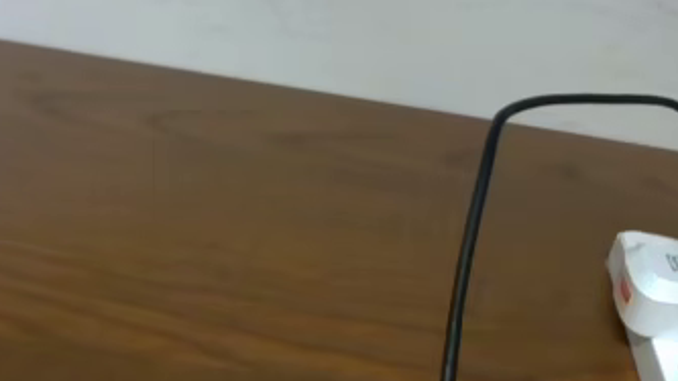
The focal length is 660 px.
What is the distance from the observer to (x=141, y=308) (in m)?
0.36

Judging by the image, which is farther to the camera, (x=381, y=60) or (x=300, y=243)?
(x=381, y=60)

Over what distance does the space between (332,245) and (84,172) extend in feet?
0.60

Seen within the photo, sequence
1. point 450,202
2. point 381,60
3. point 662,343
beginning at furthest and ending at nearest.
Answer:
point 381,60 → point 450,202 → point 662,343

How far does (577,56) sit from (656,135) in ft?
0.37

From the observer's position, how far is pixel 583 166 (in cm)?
53.0

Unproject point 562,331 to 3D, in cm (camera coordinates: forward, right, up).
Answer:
(35.0, 12.4, -7.8)

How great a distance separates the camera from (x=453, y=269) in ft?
1.28

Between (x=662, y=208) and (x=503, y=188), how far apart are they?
12.5 centimetres

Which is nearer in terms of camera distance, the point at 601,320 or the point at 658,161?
the point at 601,320

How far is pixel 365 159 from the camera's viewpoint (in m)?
0.51

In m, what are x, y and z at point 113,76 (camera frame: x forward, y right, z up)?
(0.623, -0.192, 0.099)

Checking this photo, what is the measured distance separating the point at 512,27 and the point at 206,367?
0.39 m

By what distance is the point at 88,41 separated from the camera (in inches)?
25.50

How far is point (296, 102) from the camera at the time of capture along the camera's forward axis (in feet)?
1.96

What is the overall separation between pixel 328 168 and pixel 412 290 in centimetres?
14.9

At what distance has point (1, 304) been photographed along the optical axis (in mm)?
360

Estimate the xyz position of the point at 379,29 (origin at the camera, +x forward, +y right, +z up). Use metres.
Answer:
(0.589, 0.038, 0.141)

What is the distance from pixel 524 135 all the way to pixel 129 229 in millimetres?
337

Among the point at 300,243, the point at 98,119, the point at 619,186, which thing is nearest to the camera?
the point at 300,243

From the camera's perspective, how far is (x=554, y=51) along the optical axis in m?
0.57

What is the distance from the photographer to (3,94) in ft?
1.91

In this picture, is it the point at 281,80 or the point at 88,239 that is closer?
the point at 88,239
